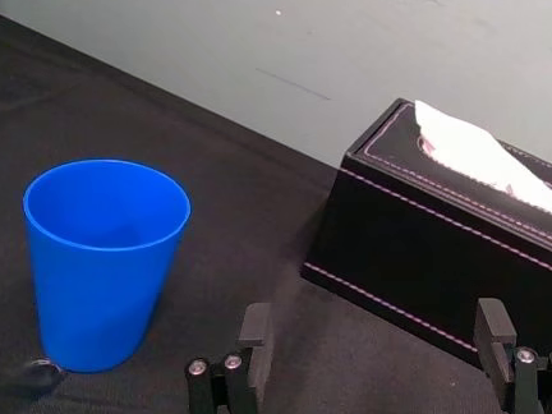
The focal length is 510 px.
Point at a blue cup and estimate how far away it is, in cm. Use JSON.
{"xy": [105, 220], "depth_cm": 24.3}
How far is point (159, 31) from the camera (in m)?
0.770
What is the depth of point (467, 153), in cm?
31.4
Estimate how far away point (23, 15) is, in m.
0.848
